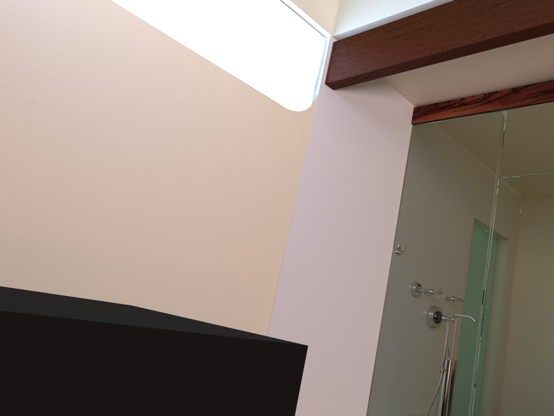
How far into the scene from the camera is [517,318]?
2721mm

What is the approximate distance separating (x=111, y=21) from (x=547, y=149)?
2510 millimetres

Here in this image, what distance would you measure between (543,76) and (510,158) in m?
0.54

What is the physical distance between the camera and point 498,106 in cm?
317

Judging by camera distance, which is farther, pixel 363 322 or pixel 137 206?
pixel 363 322

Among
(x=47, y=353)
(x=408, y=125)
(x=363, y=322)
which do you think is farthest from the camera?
(x=408, y=125)

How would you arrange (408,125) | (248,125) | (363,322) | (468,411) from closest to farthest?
(248,125), (468,411), (363,322), (408,125)

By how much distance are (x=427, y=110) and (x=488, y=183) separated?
2.60ft

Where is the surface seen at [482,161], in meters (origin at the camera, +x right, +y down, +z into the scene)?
(1.35, -0.43, 3.14)

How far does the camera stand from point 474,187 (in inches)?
123

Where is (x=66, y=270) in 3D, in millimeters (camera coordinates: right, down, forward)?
(-788, 160, 1797)

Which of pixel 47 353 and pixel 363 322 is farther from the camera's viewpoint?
pixel 363 322

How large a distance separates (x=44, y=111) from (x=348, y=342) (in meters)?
2.17

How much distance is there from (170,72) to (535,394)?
2.48 meters

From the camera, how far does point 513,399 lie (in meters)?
2.64

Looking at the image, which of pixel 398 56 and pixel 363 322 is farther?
pixel 363 322

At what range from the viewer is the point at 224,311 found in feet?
7.67

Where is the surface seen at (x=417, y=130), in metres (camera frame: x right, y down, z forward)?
(1.05, -0.72, 3.58)

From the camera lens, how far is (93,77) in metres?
1.89

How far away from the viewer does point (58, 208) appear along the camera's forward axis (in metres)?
1.78

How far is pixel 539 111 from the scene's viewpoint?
300cm

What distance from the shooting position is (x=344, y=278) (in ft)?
9.88

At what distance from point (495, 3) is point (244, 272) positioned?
69.2 inches
